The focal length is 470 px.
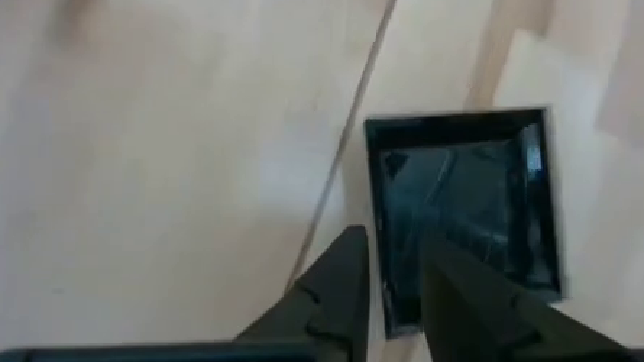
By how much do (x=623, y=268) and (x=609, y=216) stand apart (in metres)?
0.021

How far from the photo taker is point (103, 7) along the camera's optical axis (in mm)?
128

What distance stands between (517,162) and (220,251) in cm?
9.9

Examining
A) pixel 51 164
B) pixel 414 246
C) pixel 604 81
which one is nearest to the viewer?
pixel 51 164

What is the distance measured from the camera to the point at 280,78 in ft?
0.457

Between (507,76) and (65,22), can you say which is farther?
(507,76)

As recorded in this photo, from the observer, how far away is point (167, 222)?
13.2cm

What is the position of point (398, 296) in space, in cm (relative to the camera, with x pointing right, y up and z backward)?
(2.4, -3.5, -14.4)

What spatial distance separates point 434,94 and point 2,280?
131 mm

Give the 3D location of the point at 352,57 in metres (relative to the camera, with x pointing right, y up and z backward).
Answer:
(0.010, 0.038, -0.144)

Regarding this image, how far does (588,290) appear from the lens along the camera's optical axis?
165 millimetres

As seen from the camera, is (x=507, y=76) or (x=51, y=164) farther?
(x=507, y=76)

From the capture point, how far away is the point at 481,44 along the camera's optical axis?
0.155 meters

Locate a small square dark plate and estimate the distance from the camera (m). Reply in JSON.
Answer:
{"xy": [469, 207], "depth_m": 0.150}

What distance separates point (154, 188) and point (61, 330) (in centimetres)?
4.3

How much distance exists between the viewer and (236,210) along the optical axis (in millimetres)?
137

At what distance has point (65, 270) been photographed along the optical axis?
0.127 meters

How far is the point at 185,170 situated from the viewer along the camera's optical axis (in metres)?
0.134
